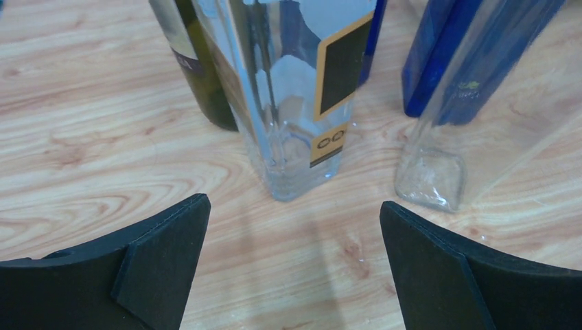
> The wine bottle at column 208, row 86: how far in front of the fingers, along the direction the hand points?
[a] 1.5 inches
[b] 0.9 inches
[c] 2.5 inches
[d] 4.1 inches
d
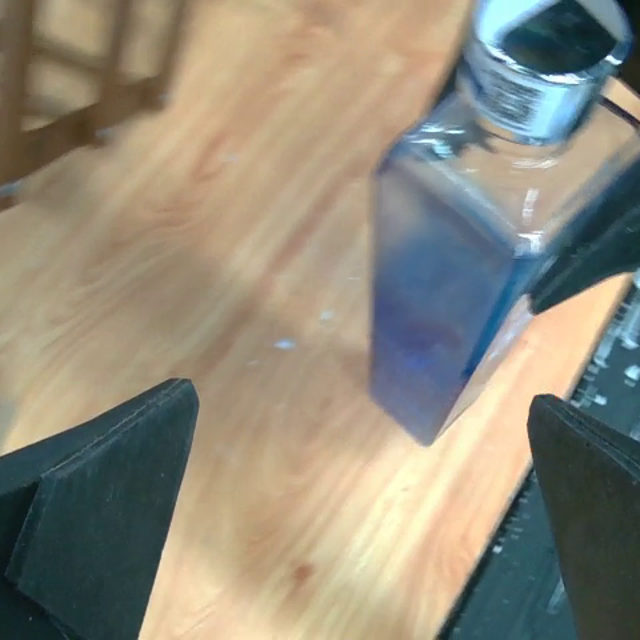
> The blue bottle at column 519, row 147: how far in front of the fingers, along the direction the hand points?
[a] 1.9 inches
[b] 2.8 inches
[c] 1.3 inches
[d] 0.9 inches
a
